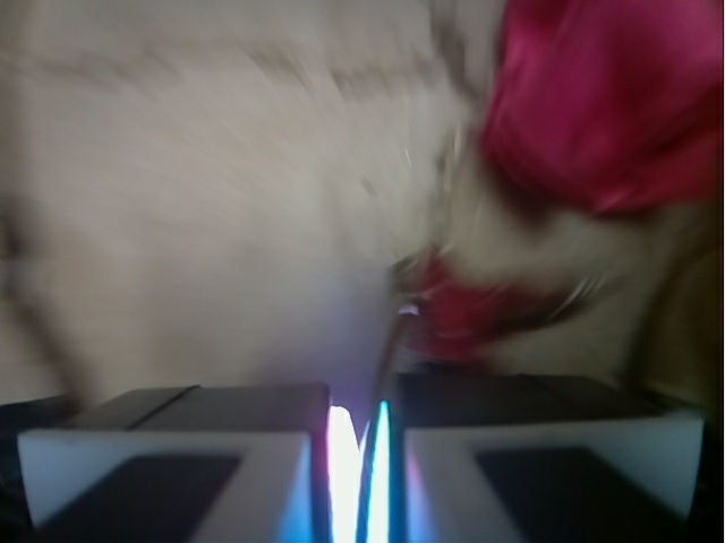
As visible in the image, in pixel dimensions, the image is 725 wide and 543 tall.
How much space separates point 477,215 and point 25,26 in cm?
11.5

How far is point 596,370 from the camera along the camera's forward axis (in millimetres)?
96

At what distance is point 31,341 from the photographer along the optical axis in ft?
0.274

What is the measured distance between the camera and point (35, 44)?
75 mm

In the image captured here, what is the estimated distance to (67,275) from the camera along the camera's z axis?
8.4 centimetres

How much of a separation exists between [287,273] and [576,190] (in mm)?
62

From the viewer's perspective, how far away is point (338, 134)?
0.282 feet

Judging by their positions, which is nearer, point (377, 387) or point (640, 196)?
point (640, 196)

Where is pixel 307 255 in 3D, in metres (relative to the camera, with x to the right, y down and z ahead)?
(-0.009, -0.005, 0.090)

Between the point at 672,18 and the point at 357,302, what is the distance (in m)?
0.076

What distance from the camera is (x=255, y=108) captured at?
8.3 centimetres

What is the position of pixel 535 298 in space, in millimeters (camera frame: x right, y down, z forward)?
(48, 5, 93)

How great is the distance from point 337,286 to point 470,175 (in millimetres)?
42

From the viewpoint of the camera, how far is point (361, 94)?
0.085 meters

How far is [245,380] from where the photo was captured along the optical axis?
0.303ft

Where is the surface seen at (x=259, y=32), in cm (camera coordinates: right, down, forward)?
(-1.9, -5.4, 8.0)

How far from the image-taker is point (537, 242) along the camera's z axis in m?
0.092

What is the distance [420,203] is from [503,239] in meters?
0.023

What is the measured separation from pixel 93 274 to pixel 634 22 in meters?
0.110
